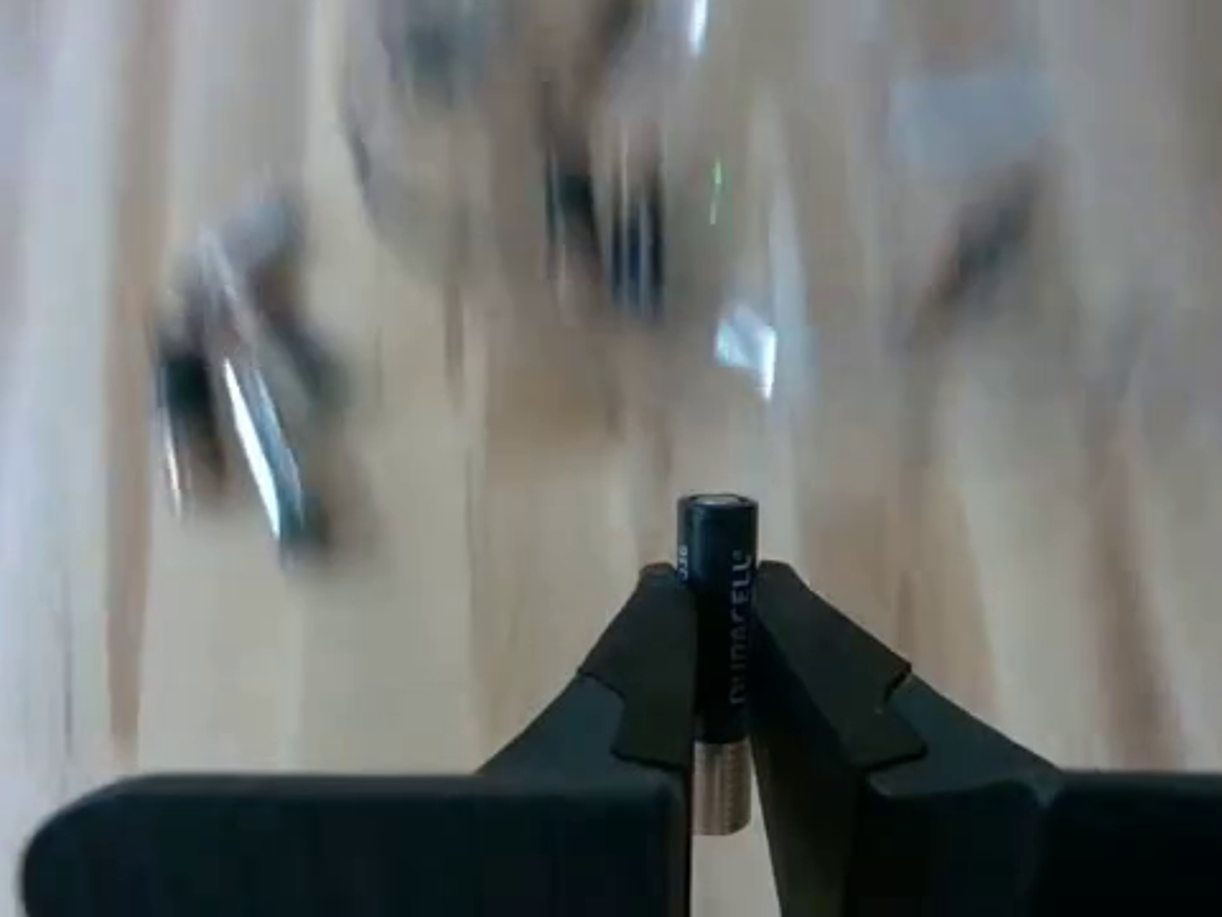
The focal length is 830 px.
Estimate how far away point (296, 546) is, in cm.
22.7
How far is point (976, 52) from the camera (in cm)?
25.4
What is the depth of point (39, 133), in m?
0.258
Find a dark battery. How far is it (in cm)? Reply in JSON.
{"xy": [716, 513], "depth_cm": 9.5}
